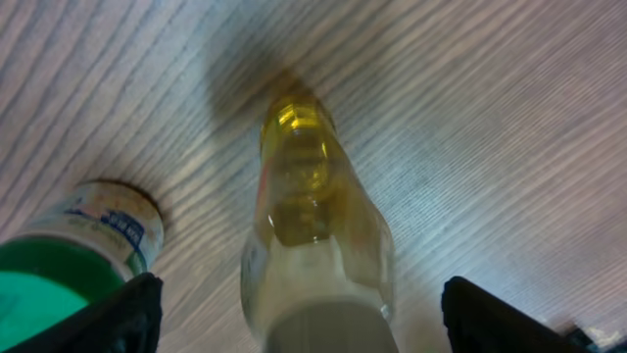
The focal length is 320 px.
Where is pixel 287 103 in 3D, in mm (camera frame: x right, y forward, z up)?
(-14, 188, 42)

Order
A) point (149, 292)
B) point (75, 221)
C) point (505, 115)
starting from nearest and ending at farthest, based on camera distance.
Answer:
1. point (149, 292)
2. point (75, 221)
3. point (505, 115)

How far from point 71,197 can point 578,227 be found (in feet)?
1.189

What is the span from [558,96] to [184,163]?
0.245m

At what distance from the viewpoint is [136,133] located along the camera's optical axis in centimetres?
19.0

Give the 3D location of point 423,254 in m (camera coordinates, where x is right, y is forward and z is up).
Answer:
(0.089, 0.249, -0.062)

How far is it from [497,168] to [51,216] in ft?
0.892

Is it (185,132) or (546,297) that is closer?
(185,132)

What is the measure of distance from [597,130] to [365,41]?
17.6 centimetres

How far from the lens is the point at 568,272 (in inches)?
10.70

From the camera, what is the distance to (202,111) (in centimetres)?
18.8

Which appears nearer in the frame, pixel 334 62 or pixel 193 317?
pixel 334 62

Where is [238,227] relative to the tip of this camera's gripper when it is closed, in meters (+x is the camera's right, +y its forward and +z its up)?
(-0.051, 0.129, -0.002)

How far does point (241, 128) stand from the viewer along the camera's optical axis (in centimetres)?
19.5

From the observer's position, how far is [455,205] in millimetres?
232

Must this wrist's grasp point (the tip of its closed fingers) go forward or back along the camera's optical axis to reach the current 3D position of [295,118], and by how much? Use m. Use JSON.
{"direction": "forward", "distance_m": 0.077}

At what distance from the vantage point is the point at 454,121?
20.5cm

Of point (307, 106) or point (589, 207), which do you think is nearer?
point (307, 106)

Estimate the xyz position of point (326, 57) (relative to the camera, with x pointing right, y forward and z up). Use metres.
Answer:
(0.009, 0.182, 0.067)

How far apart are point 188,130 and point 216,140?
0.67 inches

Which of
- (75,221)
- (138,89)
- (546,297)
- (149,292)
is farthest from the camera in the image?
(546,297)

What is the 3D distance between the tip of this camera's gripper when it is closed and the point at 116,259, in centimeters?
11.5

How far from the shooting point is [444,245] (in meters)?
0.247

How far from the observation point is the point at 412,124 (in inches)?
7.99

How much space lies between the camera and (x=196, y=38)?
171 mm

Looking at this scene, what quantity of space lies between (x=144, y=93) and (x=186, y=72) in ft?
0.091

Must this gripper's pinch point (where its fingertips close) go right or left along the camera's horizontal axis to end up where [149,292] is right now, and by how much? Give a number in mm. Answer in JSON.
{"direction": "left", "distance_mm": 45}
